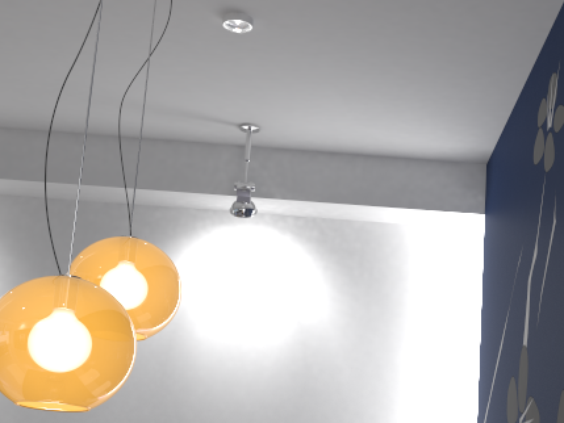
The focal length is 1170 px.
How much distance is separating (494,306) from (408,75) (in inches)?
50.6

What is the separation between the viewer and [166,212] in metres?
6.92

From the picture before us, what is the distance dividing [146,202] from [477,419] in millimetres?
2291

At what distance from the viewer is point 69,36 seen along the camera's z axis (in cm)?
550

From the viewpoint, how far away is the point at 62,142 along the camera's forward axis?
6.73 metres

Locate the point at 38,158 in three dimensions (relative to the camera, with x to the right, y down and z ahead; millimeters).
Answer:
(-1363, -294, 6705)

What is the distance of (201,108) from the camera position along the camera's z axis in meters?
6.21

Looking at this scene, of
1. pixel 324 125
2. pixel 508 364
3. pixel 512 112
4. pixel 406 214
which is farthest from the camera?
pixel 406 214

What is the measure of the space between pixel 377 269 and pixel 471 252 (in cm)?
56

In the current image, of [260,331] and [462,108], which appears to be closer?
[462,108]

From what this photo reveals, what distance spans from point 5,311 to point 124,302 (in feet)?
2.77

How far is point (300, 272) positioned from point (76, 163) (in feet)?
4.62

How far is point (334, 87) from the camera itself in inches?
228

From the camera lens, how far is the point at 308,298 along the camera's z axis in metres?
6.75

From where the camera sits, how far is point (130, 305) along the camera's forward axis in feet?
11.4

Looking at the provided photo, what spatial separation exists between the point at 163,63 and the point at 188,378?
1.90 metres

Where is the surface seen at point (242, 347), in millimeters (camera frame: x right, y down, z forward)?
(-225, 780, 6674)

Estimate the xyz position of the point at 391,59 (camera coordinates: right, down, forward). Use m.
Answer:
(0.51, -0.70, 5.44)

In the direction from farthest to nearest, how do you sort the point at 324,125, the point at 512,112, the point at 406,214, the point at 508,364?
the point at 406,214 > the point at 324,125 > the point at 512,112 > the point at 508,364

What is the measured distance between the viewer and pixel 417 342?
6670 millimetres

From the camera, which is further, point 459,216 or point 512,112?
point 459,216

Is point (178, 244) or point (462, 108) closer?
point (462, 108)

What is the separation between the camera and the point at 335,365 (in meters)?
6.63
